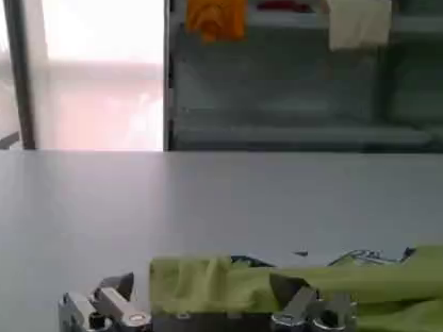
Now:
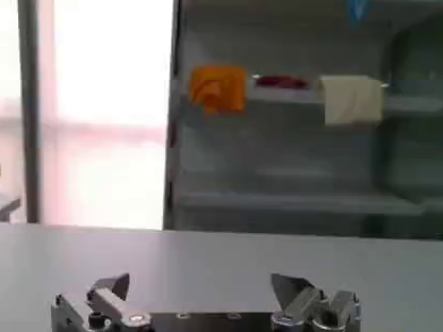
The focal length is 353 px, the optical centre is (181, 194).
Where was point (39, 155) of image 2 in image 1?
[33, 101]
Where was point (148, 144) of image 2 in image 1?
[144, 84]
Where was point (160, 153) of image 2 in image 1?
[157, 93]
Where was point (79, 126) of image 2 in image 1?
[72, 67]
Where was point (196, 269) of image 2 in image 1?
[202, 181]
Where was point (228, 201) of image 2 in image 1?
[229, 135]
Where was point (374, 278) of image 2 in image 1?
[380, 184]
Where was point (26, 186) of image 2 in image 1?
[22, 134]
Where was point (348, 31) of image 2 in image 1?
out of view
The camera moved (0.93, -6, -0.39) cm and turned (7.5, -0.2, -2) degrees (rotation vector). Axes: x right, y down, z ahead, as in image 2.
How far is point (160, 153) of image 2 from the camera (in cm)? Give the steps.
Same point in image 1: (157, 93)
Lens distortion: small
With the camera's turn undone = (157, 93) rotated by (-7.5, 0.2, 2) degrees = (162, 141)
Shift in y = 141 - 153 = -12 px
Pixels from centre = 141 - 194 = -53 px
Depth = (focal length × move down - pixels from centre × move ahead) / shift = (353 × (-6) - (-53) × (-0.39)) / (-12) = (-2118 - 20.67) / (-12) = -2138.67 / (-12) = 178.2 cm
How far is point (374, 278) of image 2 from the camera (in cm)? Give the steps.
Same point in image 1: (380, 184)
Lens distortion: small
With the camera's turn undone = (380, 184) rotated by (-7.5, 0.2, 2) degrees = (382, 237)
Shift in y = 237 - 278 = -41 px
Pixels from centre = 237 - 194 = 43 px
Depth = (focal length × move down - pixels from centre × move ahead) / shift = (353 × (-6) - 43 × (-0.39)) / (-41) = (-2118 - (-16.77)) / (-41) = -2101.23 / (-41) = 51.2 cm
